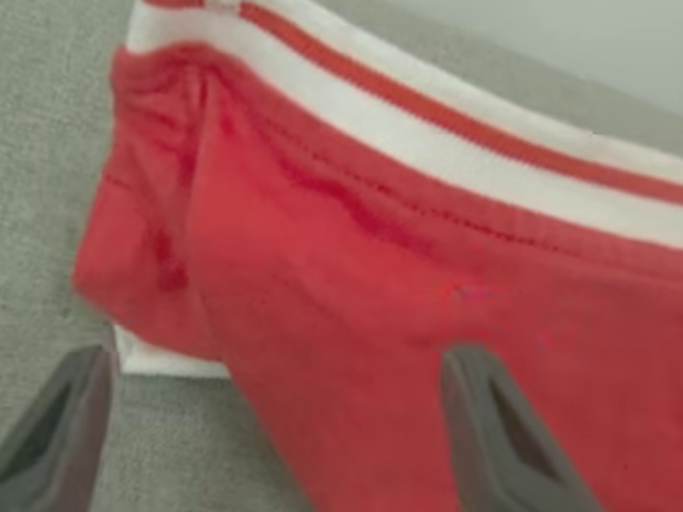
How far back from the lens is the spot at pixel x=154, y=502 (metres)? No need to be exact. Just the number. 0.15
nearer the camera? the spot at pixel x=9, y=388 or the spot at pixel x=74, y=206 spot at pixel x=9, y=388
Tell me how far it is between the spot at pixel x=154, y=502 and the spot at pixel x=9, y=388. (in metres) No need to be exact. Just the number. 0.04
How far away does the spot at pixel x=121, y=315 sit from the point where this was shot (metres)? No need to be exact. Just the number. 0.16
Need the closer of the spot at pixel x=520, y=487 and the spot at pixel x=426, y=504 to the camera. spot at pixel x=520, y=487
In this image, is the spot at pixel x=77, y=206 over 0.08 m away from the camera? Yes.
What is the Euclidean distance between the spot at pixel x=426, y=504 and the spot at pixel x=520, y=487 (metres)? No need to be exact. Just the number. 0.08
